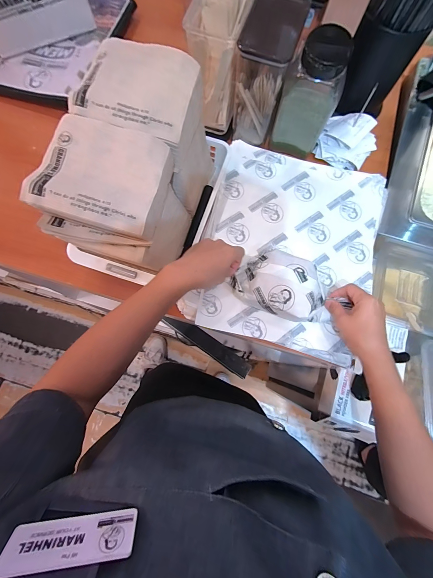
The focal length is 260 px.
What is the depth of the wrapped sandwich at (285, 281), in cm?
43.6
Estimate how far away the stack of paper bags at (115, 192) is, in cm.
39.2
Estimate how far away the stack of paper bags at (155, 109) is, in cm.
41.7
